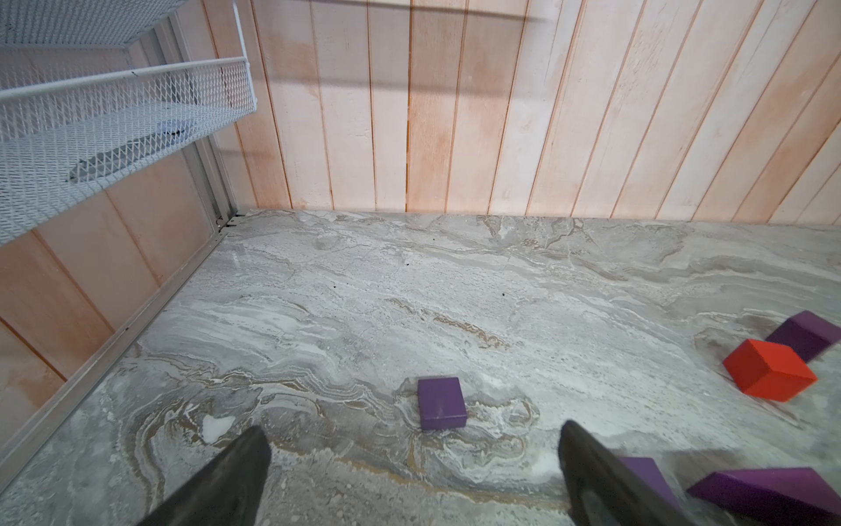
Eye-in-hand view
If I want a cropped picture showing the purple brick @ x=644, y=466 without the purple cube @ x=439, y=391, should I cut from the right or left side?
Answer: Left.
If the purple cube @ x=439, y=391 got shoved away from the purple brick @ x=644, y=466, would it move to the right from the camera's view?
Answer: No.
